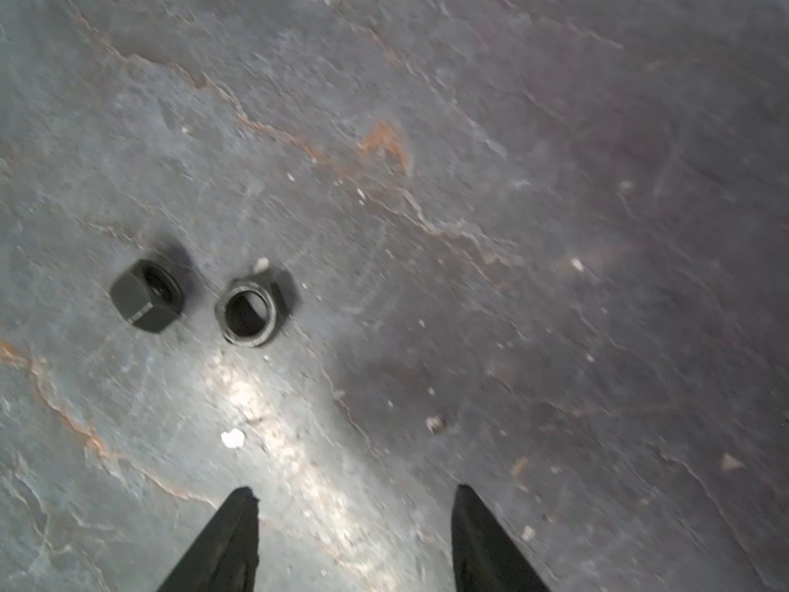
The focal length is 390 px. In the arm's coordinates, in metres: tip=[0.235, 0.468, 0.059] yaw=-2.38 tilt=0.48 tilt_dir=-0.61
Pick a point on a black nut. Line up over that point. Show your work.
Black nut: at (147, 295)
Spot straight below the gripper: (363, 445)
Offset right in the image ≈ -0.066 m
Offset up in the image ≈ 0.049 m
Image right, in the arm's axes = (cos(yaw), sin(yaw)) = (cos(-2.38), sin(-2.38)) = (-0.724, -0.690)
Image up, in the arm's axes = (-sin(yaw), cos(yaw)) = (0.690, -0.724)
Move = offset right * image right + offset up * image up = -0.066 * (-0.724, -0.690) + 0.049 * (0.690, -0.724) = (0.082, 0.010) m
Goal = tip + move = (0.235, 0.468) + (0.082, 0.010) = (0.317, 0.478) m
Length of the move = sqrt(0.082^2 + 0.010^2) = 0.083 m
Already lined up (within 0.02 m)? 0.083 >= 0.02, so no
